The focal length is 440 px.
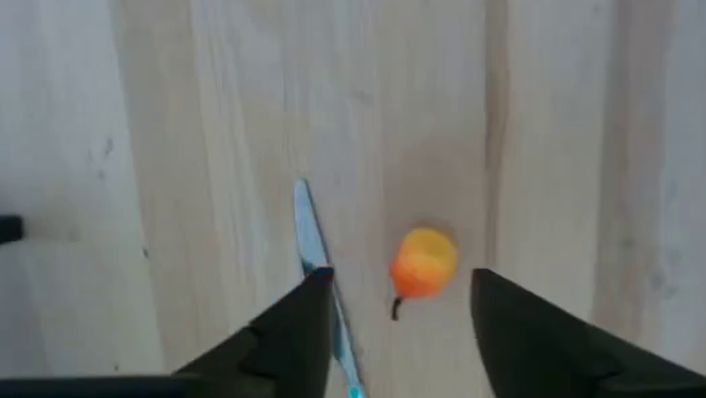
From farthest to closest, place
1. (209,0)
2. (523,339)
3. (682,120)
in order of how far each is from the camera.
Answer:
1. (209,0)
2. (682,120)
3. (523,339)

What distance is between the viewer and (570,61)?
17.7cm

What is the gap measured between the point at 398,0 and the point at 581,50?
7.9cm

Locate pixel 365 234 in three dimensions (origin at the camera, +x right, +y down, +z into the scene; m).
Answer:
(0.006, 0.017, 0.215)

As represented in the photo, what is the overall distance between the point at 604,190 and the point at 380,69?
110 millimetres

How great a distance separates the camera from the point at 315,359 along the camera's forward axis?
8.3 cm

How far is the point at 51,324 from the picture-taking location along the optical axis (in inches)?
11.17

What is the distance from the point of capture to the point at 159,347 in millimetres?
264

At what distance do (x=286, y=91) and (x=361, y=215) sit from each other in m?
0.070

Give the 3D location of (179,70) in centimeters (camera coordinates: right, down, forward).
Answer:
(-8.8, -6.5, 22.3)

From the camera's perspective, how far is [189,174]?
0.234 meters

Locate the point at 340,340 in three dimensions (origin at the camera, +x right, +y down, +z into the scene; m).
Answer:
(-0.007, 0.075, 0.229)

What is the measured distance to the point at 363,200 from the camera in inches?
8.34

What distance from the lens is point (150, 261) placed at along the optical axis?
252 millimetres

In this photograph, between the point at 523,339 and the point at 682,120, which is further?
the point at 682,120

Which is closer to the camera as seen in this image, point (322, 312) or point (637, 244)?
point (322, 312)

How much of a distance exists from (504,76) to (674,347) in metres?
0.141

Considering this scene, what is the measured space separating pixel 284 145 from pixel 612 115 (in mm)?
145

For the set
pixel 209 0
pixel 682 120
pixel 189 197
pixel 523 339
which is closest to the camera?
pixel 523 339

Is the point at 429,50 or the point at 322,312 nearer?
the point at 322,312

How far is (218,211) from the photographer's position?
9.20 inches

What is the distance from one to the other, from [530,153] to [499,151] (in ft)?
0.042

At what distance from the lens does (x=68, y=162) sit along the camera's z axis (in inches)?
9.99
